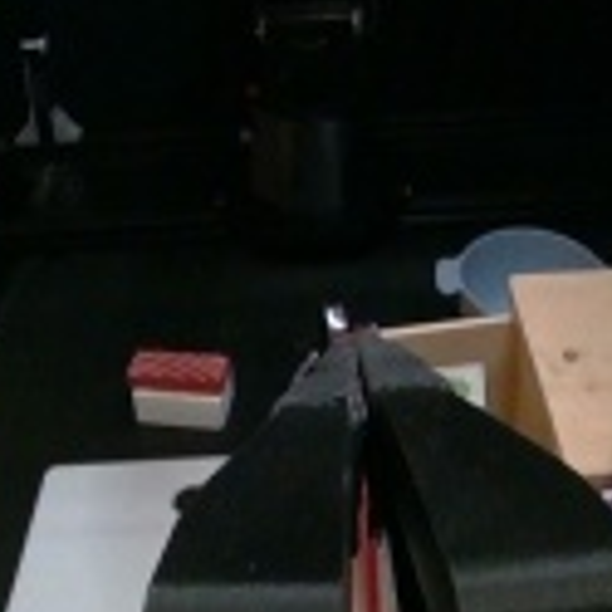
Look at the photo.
Between the point at (188, 423) and the point at (56, 310), how far is it (centimeters)?
about 18.5 cm
quick check: the point at (516, 237) or the point at (159, 41) closer to cam?
the point at (516, 237)
Can you measure the point at (46, 296) to the point at (575, 168) (centimeters)?
about 57.1 cm
